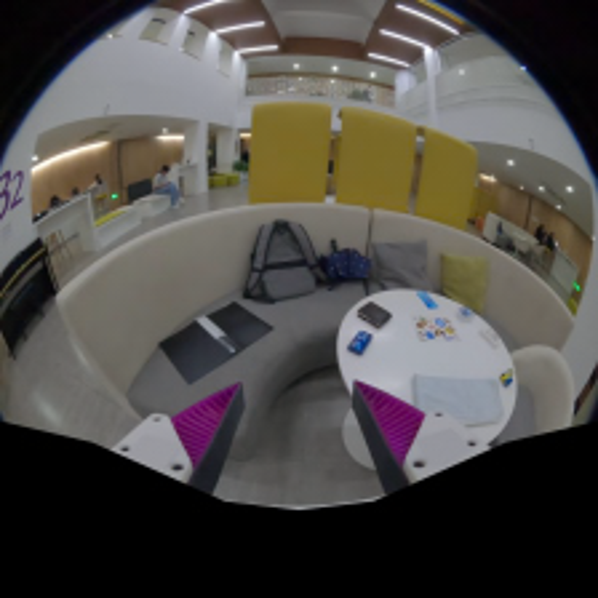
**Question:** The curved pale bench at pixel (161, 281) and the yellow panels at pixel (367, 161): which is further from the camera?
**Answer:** the yellow panels

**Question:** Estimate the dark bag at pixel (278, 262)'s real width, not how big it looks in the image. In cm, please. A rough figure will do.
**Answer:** 42cm

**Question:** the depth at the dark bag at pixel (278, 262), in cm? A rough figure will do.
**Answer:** 135cm

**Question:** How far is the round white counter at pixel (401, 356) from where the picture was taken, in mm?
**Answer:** 719mm

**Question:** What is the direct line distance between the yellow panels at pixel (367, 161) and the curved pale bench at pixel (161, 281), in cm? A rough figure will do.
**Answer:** 147cm

